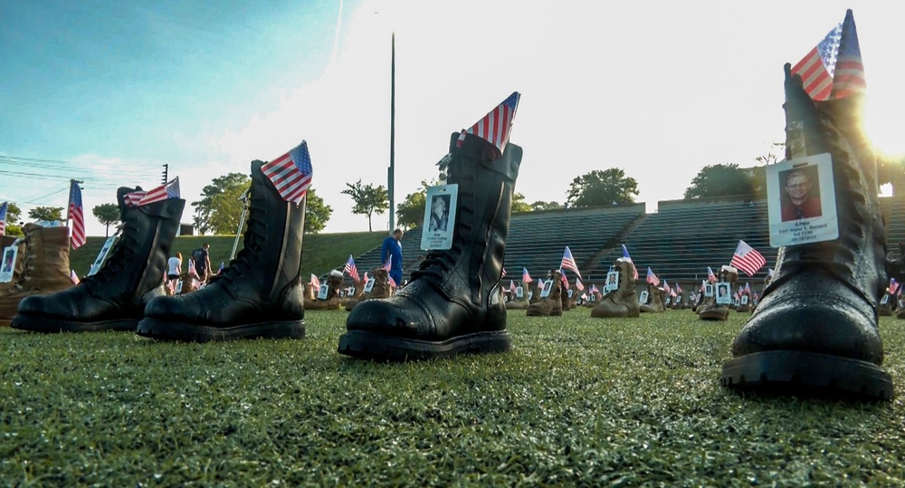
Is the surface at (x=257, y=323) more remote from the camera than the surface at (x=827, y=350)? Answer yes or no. yes
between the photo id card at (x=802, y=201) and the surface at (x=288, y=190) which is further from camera the surface at (x=288, y=190)
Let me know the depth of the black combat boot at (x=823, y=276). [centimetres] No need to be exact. 68 cm
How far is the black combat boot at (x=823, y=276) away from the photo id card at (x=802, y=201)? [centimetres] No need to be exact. 7 cm
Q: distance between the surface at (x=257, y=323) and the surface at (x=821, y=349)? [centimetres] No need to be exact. 62 cm
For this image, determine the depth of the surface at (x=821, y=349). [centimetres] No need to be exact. 65 cm
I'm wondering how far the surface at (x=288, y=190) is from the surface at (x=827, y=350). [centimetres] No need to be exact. 63 cm
